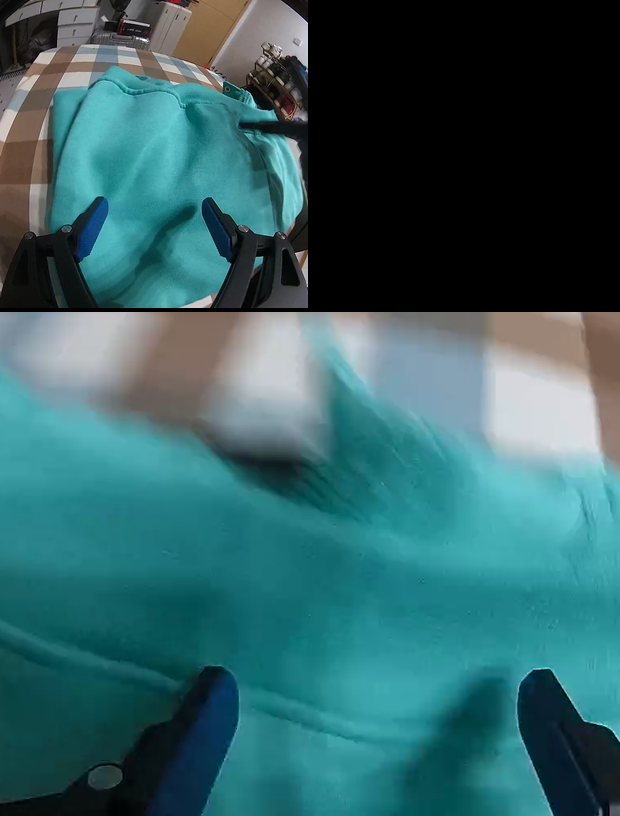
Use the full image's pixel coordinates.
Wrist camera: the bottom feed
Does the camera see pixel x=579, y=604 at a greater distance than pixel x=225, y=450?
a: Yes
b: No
b
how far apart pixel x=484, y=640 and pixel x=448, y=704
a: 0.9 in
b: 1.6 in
a
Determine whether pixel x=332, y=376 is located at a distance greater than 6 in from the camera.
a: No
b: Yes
b
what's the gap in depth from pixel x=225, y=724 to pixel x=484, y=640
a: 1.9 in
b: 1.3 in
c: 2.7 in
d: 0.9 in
b
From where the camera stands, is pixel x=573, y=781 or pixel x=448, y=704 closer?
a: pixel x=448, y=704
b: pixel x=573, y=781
b
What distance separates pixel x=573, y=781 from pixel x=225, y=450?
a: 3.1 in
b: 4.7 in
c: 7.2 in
c
